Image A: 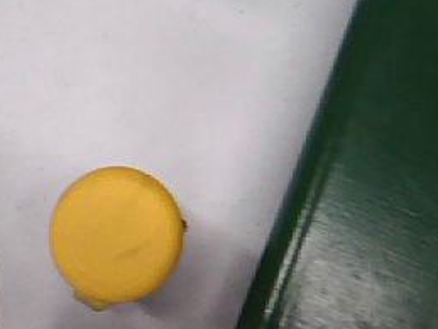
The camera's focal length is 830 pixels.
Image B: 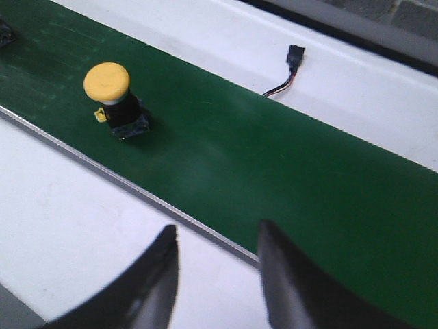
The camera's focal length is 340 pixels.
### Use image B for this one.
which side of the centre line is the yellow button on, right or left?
left

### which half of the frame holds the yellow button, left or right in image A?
left

